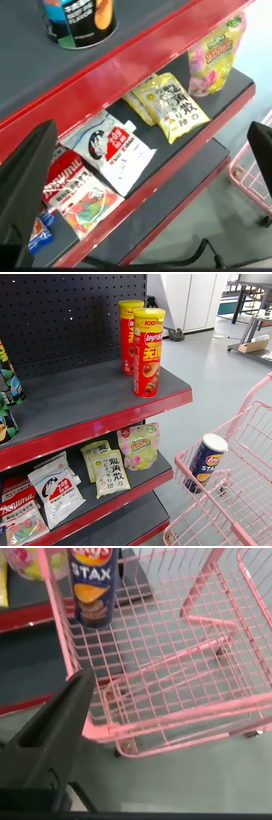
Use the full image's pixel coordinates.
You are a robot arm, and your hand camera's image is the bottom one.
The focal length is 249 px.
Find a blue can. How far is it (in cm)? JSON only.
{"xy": [93, 585], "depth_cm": 34.1}
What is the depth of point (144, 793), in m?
0.927
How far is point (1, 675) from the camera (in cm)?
89.7
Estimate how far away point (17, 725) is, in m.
0.947
